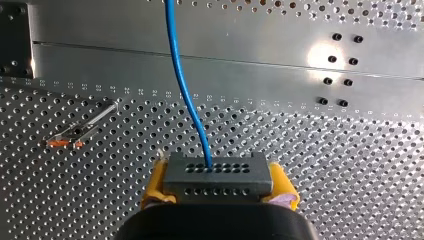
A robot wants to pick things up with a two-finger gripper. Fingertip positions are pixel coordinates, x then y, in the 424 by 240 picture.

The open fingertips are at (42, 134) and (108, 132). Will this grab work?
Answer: Yes

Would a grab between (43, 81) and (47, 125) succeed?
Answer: No

